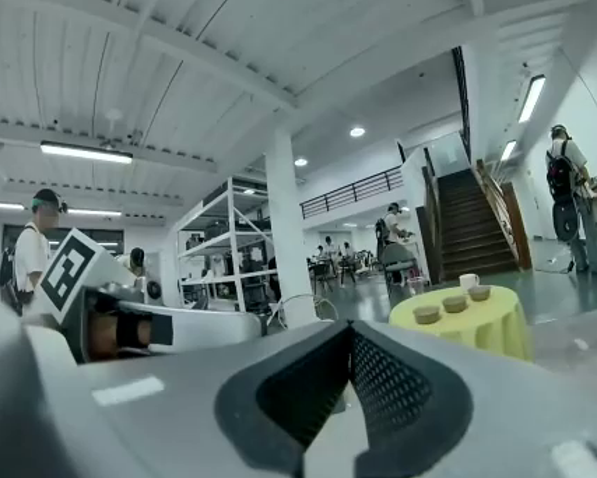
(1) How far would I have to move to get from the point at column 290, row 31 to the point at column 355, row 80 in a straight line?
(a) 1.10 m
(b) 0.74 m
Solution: (b)
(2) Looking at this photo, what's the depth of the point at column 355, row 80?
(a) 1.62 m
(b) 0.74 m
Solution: (a)
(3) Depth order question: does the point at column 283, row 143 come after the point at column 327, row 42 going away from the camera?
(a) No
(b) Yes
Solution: (b)
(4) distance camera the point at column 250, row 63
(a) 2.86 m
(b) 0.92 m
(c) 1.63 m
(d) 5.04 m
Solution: (c)
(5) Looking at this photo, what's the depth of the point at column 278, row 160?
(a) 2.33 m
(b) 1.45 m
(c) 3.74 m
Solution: (a)
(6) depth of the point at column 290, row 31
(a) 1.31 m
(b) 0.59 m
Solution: (a)
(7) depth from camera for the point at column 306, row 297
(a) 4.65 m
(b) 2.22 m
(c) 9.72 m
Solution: (b)
